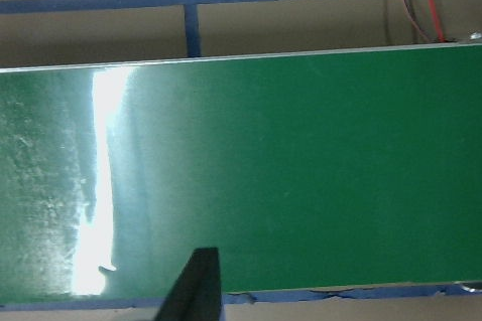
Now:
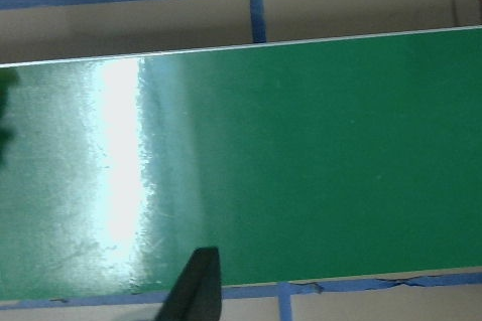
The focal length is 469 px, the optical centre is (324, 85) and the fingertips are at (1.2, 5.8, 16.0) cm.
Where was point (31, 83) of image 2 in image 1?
out of view
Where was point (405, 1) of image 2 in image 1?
[338, 18]
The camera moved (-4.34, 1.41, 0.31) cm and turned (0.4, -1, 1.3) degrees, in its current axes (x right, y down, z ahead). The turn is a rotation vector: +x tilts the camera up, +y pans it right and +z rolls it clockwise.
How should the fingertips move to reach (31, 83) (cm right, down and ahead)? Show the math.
In image 1: out of view, so can't triangulate
Estimated depth: about 28.2 cm
Right of the camera = (x - centre x) * depth / focal length = (31 - 324) * 28.2 / 469 = -17.6 cm
Down from the camera = (y - centre y) * depth / focal length = (83 - 85) * 28.2 / 469 = -0.1 cm
Offset = (right, down, depth) - fingertips = (-17.6, -0.1, 28.2) - (1.2, 5.8, 16.0) = (-18.8, -5.9, 12.2) cm
Between the fingers? no
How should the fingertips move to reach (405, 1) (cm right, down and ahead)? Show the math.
In image 1: (338, 18)
Lens distortion: small
Without the rotation = (338, 18) rotated by (-0.4, 1, -1.3) degrees = (345, 21)
Parallax in x = 345 - 405 = -60 px
Pixels from centre = 345 - 324 = 21 px
Depth = (focal length * move right - pixels from centre * move ahead) / parallax = (469 * (-4.34) - 21 * 0.31) / (-60) = (-2035.46 - 6.51) / (-60) = -2041.97 / (-60) = 34.0 cm
Right of the camera = (x - centre x) * depth / focal length = (405 - 324) * 34.0 / 469 = 5.9 cm
Down from the camera = (y - centre y) * depth / focal length = (1 - 85) * 34.0 / 469 = -6.1 cm
Offset = (right, down, depth) - fingertips = (5.9, -6.1, 34.0) - (1.2, 5.8, 16.0) = (4.7, -11.9, 18.0) cm
Between the fingers? no
